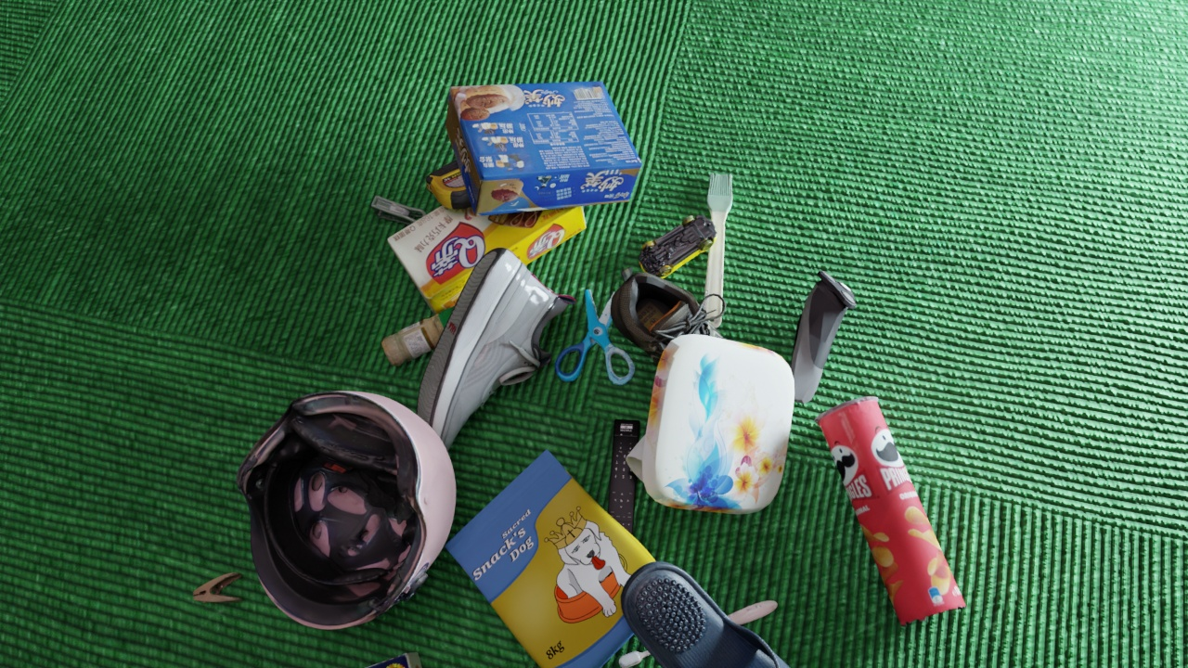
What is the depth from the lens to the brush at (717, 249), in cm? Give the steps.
Edges: (721, 173), (713, 328)
Physical size across the line of sight ≈ 19.7 cm
Size in the image = sqrt((721 - 713)^2 + (328 - 173)^2) = 155 px
Focal length ≈ 850 px
Distance from the camera = focal length * physical size / size in the image = 850 * 19.7 / 155 = 108.0 cm
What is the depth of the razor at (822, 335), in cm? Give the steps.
Edges: (847, 286), (795, 400)
Physical size across the line of sight ≈ 14.7 cm
Size in the image = sqrt((847 - 795)^2 + (400 - 286)^2) = 125 px
Distance from the camera = focal length * physical size / size in the image = 850 * 14.7 / 125 = 100.0 cm
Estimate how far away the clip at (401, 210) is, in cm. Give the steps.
Edges: (371, 202), (420, 218)
Physical size across the line of sight ≈ 6.9 cm
Size in the image = sqrt((420 - 371)^2 + (218 - 202)^2) = 52 px
Distance from the camera = focal length * physical size / size in the image = 850 * 6.9 / 52 = 112.8 cm
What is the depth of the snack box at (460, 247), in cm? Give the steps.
Edges: (422, 297), (581, 207)
Physical size across the line of sight ≈ 23.4 cm
Size in the image = sqrt((581 - 422)^2 + (297 - 207)^2) = 183 px
Distance from the camera = focal length * physical size / size in the image = 850 * 23.4 / 183 = 108.7 cm
